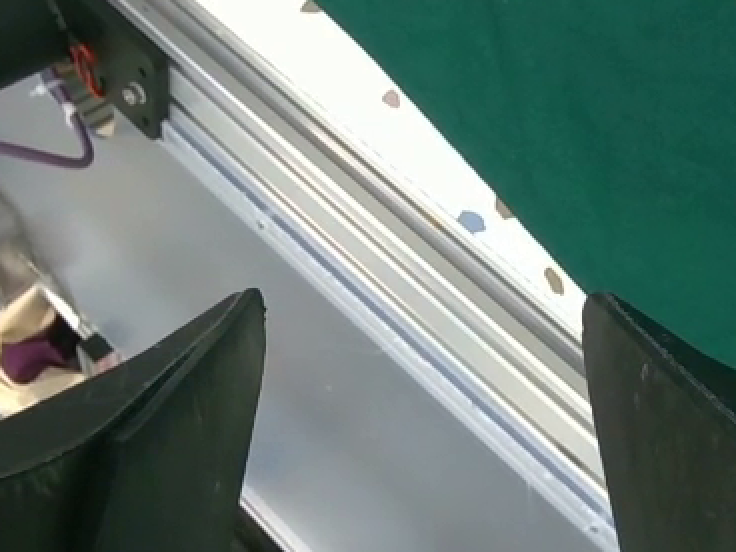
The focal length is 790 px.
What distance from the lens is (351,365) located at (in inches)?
19.21

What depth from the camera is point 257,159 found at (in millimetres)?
424

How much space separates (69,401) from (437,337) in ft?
1.033

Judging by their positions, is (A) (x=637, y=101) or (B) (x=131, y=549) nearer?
(B) (x=131, y=549)

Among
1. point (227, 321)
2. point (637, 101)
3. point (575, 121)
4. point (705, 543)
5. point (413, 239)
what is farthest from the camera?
point (413, 239)

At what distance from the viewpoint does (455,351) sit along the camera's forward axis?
0.398 meters

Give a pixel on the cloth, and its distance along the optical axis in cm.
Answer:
(735,119), 21.4 cm

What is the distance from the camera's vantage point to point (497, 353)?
14.67 inches

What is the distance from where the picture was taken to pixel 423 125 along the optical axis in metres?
0.315

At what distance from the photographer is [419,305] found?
39.6cm

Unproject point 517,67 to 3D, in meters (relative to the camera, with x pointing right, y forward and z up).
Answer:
(0.051, 0.260, 0.071)

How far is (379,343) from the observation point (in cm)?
44.6

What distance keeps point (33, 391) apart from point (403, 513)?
1599 millimetres

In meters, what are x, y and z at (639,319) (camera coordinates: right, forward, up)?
(0.044, 0.125, -0.007)

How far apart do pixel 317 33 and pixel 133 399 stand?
26.1 centimetres

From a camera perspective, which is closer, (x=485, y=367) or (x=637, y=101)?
(x=637, y=101)

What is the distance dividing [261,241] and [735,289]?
29.2 cm

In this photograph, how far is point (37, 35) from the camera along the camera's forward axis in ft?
1.459
